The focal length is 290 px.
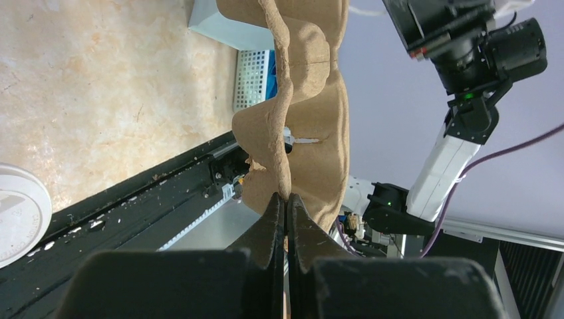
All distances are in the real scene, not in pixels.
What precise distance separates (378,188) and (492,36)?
32.2 cm

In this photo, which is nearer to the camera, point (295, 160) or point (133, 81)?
point (295, 160)

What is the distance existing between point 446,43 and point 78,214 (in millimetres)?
541

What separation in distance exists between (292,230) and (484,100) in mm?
433

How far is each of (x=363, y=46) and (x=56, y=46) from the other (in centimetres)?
68.5

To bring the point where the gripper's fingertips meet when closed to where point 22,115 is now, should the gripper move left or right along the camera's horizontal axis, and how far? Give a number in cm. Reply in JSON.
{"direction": "left", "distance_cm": 30.4}

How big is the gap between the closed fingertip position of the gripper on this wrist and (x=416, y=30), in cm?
32.6

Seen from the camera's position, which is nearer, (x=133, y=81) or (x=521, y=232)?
(x=133, y=81)

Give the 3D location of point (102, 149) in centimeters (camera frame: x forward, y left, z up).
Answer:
(41.6, 26.9, 1.4)

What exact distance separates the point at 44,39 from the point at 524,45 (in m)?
0.59

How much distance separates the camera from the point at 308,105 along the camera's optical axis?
18.1 cm

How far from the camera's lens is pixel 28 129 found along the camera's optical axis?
0.33 meters

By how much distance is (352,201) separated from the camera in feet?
1.94

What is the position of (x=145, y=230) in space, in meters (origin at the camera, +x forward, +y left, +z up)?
(0.494, 0.244, -0.122)

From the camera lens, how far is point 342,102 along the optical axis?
0.18 meters

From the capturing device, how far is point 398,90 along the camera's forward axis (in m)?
0.79

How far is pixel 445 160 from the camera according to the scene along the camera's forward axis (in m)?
0.47

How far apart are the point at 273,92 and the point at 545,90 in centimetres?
62.6

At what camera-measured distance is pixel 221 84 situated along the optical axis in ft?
2.10

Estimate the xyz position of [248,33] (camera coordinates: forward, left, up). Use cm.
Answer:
(54.6, 7.3, 24.1)

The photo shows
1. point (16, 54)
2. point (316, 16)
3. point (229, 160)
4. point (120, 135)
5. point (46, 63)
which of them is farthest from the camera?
point (229, 160)

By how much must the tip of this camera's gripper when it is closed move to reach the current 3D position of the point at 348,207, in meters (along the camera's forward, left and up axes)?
(0.448, -0.129, -0.080)

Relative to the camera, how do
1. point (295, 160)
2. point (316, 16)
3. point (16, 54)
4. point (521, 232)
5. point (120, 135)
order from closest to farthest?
1. point (316, 16)
2. point (295, 160)
3. point (16, 54)
4. point (120, 135)
5. point (521, 232)

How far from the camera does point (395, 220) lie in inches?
21.85

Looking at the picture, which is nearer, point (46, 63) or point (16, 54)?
point (16, 54)

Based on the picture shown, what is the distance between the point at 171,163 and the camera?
0.54 m

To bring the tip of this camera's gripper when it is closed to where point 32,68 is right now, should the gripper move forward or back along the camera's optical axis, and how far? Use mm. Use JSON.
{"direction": "forward", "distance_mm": 181}
